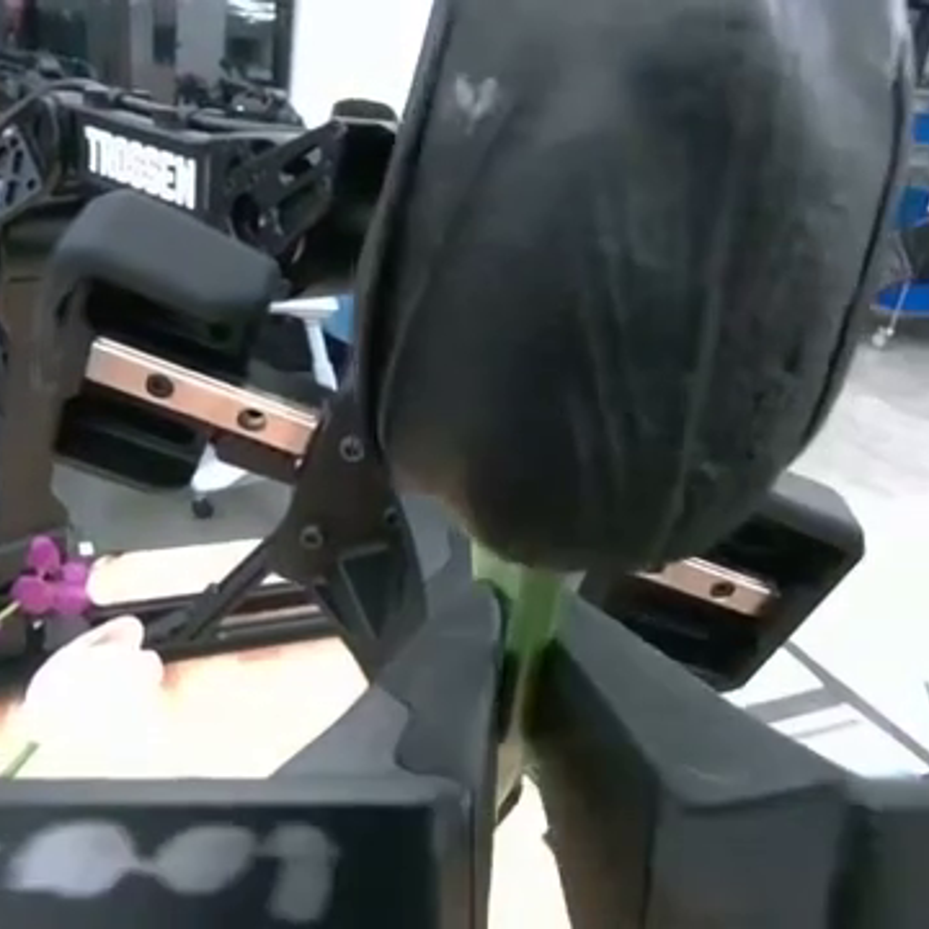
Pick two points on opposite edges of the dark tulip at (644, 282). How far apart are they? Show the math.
Actual size: about 4.6 cm
Edge pixels: (362, 270), (867, 292)
Size in the image = sqrt((867 - 362)^2 + (292 - 270)^2) = 505 px
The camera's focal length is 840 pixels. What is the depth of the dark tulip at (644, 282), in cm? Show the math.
Depth = focal length * actual size / size in the image = 840 * 4.6 / 505 = 7.7 cm
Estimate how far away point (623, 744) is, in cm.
6.5
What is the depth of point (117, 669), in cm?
26.1
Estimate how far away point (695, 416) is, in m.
0.076
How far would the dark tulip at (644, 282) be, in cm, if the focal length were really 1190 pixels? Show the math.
Depth = focal length * actual size / size in the image = 1190 * 4.6 / 505 = 10.8 cm
